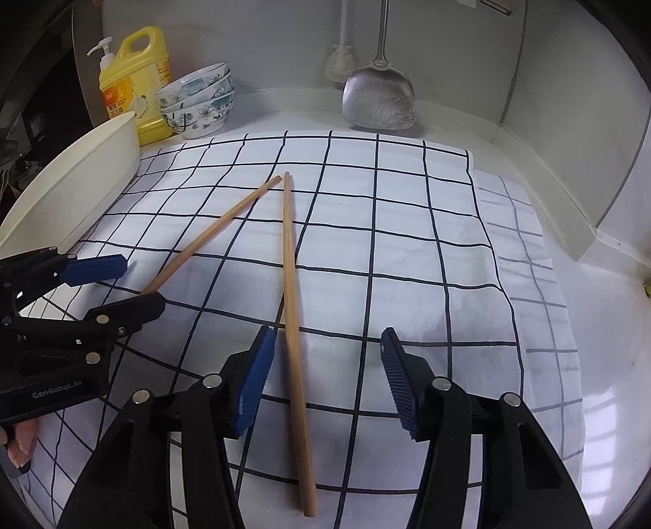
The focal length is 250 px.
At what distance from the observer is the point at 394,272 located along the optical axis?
148 millimetres

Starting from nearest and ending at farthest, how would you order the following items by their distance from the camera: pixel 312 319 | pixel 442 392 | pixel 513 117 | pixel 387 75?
pixel 442 392 → pixel 312 319 → pixel 387 75 → pixel 513 117

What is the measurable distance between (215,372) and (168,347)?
35 millimetres

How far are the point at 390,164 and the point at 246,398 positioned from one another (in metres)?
0.217

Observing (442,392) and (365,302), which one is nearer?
(442,392)

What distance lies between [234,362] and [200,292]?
0.246 feet

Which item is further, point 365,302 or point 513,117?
point 513,117

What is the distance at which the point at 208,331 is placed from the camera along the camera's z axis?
0.125 meters

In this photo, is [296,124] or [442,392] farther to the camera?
[296,124]

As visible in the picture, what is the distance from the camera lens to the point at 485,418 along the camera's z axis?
0.059 m

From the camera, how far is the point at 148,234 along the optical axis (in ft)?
0.559

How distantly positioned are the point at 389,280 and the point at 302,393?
8.0 cm

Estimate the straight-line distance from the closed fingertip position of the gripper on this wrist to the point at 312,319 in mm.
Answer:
17

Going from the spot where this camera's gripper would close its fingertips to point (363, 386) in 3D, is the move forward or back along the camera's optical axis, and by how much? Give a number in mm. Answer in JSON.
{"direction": "back", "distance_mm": 19}

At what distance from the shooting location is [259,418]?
0.330 feet

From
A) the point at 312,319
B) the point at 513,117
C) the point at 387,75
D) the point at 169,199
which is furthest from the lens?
the point at 513,117

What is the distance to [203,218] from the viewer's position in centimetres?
17.9

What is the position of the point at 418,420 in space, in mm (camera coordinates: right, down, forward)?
(27, 42, 61)

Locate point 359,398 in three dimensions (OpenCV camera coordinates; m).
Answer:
(0.015, 0.057, 0.107)

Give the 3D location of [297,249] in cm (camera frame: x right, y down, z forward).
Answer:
(-1.9, -1.8, 15.9)

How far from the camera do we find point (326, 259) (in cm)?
15.5

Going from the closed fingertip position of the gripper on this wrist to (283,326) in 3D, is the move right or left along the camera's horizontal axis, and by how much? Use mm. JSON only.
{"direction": "left", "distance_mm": 24}

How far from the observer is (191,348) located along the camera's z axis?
0.119 metres

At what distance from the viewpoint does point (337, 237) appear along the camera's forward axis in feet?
0.541

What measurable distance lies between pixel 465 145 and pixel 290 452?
0.400 meters

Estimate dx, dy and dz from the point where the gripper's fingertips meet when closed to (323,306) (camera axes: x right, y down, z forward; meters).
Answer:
(-0.003, -0.021, 0.007)
